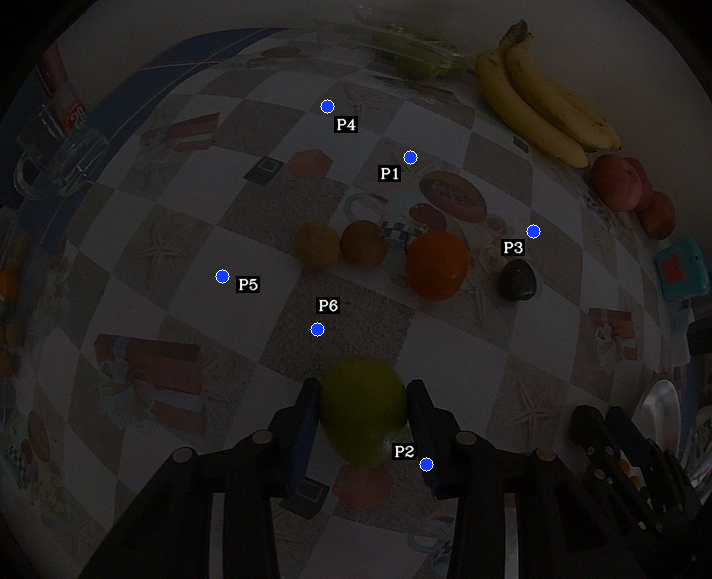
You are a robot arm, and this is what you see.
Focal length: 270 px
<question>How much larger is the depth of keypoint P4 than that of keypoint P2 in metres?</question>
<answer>0.102 m</answer>
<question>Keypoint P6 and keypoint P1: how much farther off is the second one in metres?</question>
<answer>0.036 m</answer>
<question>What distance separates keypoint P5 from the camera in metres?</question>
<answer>0.143 m</answer>
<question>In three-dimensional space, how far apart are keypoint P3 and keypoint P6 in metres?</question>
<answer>0.179 m</answer>
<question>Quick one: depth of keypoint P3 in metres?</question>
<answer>0.179 m</answer>
